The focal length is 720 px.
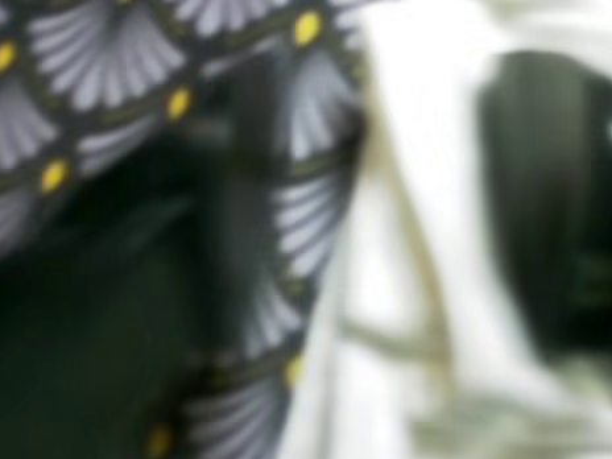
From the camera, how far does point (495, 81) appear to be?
4.56 inches

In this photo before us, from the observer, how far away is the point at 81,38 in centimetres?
14.4

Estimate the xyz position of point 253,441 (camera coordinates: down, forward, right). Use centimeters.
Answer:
(3.7, 13.3, -0.8)

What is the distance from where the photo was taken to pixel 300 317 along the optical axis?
0.435ft

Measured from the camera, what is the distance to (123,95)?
0.14 meters

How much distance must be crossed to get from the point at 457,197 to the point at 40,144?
8.2 cm

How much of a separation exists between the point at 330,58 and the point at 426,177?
0.03 metres

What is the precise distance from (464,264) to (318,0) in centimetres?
5.8

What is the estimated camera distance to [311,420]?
0.429 ft

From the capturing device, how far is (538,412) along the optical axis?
11.1cm

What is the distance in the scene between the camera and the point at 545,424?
11.1 centimetres

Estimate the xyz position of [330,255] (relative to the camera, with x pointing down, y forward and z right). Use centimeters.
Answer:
(0.4, 13.2, 0.5)

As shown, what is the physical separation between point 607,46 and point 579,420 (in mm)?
61

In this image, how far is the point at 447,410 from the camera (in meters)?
0.12

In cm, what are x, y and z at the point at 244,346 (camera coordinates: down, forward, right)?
(2.1, 13.4, -1.0)

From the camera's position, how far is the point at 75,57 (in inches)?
5.67

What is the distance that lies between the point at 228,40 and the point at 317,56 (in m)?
0.02
